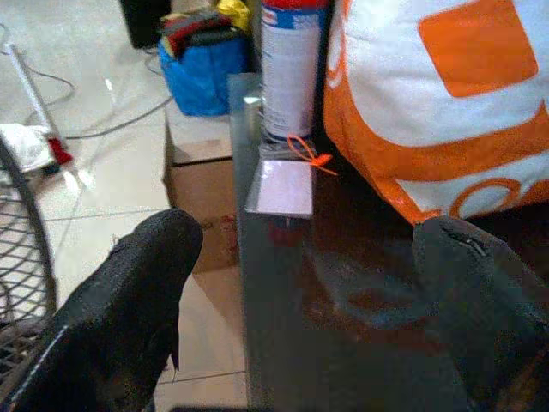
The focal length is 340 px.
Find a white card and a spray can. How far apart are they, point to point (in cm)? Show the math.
White card: pixel (283, 185), depth: about 36.3 cm
Spray can: pixel (292, 60), depth: about 34.5 cm
Offset across the image: about 12.6 cm
Depth offset = 36.3 - 34.5 = 1.8 cm
Distance = sqrt(offset across the image^2 + depth offset^2) = sqrt(12.6^2 + 1.8^2) = 12.7 cm
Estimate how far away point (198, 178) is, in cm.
86.3
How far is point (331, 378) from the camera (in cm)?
23.6
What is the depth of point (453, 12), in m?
0.215
